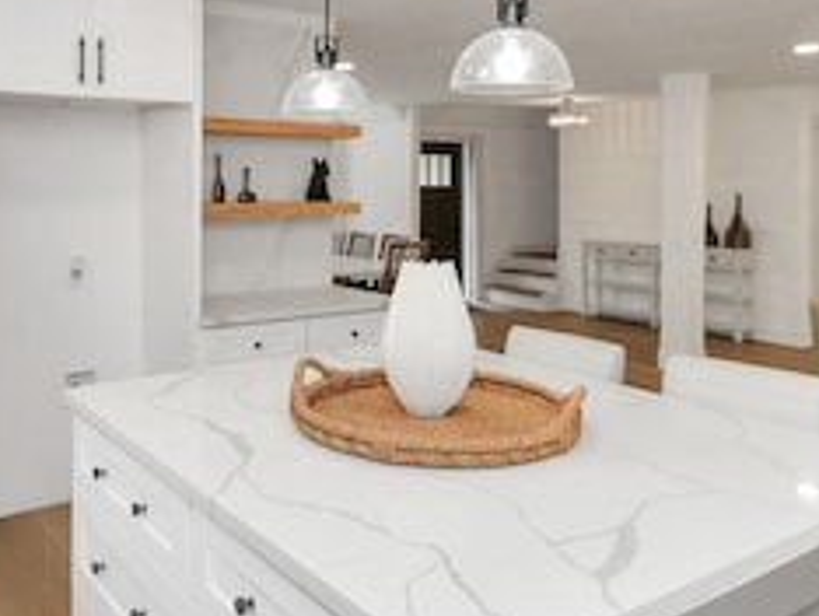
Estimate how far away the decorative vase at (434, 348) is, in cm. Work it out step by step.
Edge pixels: (428, 260), (428, 418)
Physical size ≈ 36.0 cm
Apparent size = 418 − 260 = 158 px
Focal length ≈ 840 px
Distance = focal length × physical size / apparent size = 840 × 36.0 / 158 = 191.4 cm
